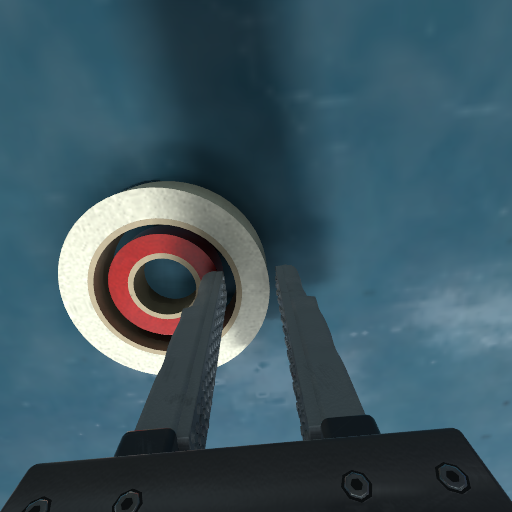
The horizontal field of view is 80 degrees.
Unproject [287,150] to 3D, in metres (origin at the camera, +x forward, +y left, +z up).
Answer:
(0.165, -0.017, 0.057)

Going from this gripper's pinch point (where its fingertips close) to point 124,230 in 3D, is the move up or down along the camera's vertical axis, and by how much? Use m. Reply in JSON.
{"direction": "up", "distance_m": 0.027}

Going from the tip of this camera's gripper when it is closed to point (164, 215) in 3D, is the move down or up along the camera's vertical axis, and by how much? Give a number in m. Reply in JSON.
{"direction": "up", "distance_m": 0.034}

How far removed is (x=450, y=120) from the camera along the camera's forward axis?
0.161 metres

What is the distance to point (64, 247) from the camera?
6.09 inches

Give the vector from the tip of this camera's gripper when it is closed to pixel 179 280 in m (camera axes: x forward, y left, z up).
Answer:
(0.022, 0.045, -0.001)

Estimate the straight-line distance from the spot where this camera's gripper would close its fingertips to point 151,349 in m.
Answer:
0.071

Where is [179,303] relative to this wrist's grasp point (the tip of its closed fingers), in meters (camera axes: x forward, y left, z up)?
(0.020, 0.044, -0.015)

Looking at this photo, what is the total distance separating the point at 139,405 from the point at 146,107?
0.200 metres

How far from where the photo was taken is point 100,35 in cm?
14.5

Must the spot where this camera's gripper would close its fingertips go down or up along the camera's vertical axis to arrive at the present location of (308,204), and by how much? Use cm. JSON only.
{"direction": "up", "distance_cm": 4.4}

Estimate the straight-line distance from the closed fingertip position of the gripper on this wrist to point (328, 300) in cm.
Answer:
6.0

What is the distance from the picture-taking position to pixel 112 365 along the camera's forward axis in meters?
0.211

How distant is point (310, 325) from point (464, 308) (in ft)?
0.496

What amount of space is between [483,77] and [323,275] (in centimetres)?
13.1

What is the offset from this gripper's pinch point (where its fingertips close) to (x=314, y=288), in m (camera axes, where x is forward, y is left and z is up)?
(0.026, -0.040, -0.006)

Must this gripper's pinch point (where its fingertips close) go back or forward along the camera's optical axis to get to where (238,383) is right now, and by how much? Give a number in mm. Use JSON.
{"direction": "forward", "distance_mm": 52}

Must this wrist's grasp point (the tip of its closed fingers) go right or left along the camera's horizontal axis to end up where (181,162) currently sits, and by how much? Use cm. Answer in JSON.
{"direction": "left", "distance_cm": 3.7}

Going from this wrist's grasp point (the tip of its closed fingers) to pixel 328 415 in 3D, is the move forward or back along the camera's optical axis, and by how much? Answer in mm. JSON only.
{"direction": "back", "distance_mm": 95}

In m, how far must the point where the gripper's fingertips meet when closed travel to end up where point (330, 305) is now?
0.062
